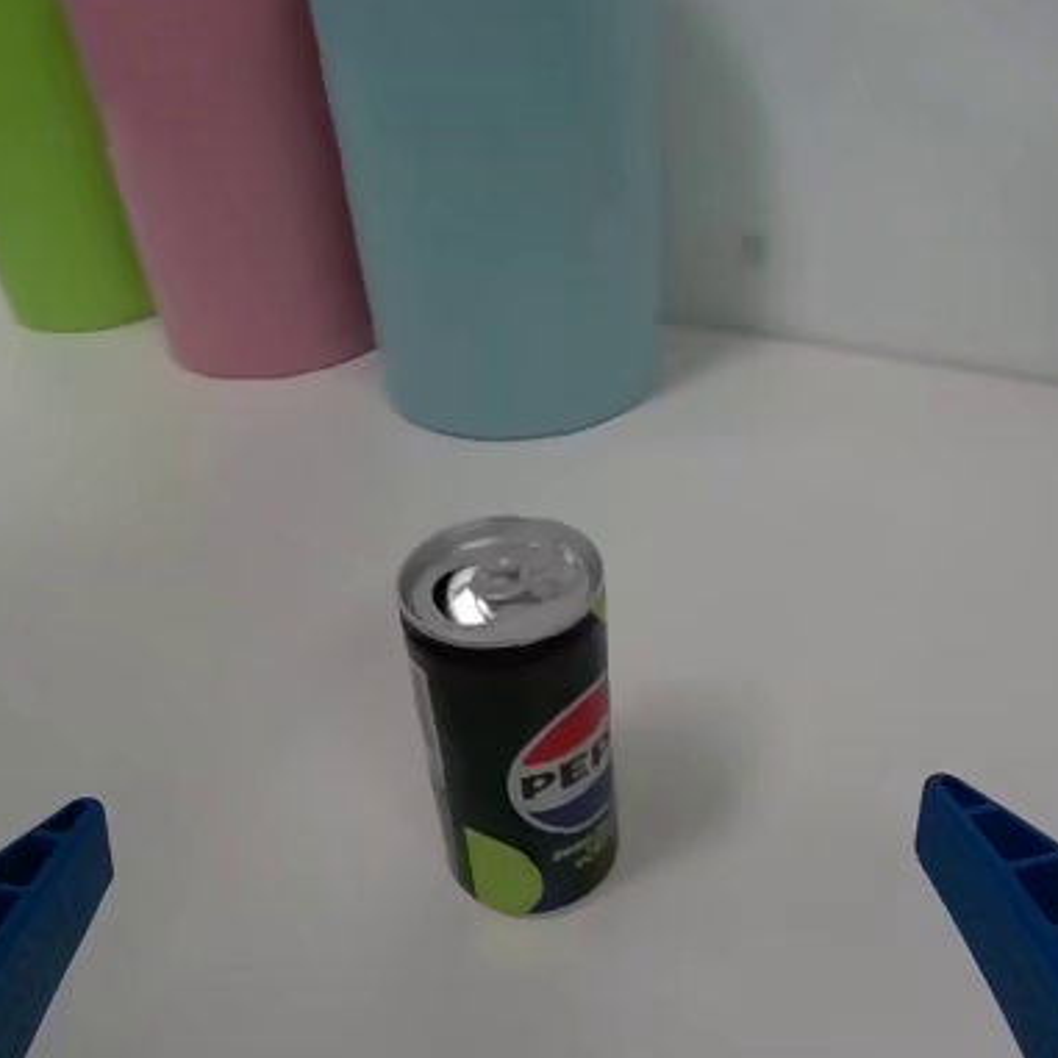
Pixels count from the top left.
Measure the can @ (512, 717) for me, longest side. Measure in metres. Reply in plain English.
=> At its longest, the can @ (512, 717) measures roughly 0.112m.
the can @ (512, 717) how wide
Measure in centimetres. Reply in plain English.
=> The width of the can @ (512, 717) is 4.8cm.
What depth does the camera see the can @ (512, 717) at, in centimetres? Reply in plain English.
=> The estimated depth of the can @ (512, 717) from the camera is 26.4cm.
